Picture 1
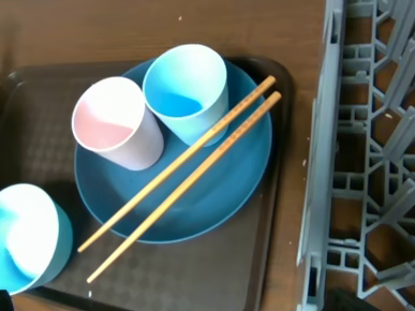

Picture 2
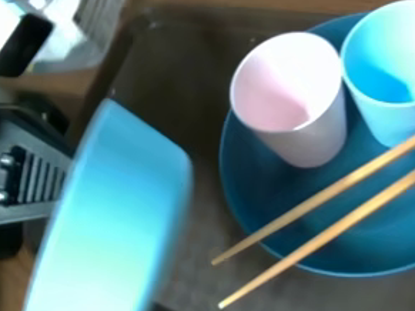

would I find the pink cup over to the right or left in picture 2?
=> right
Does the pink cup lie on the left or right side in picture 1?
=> left
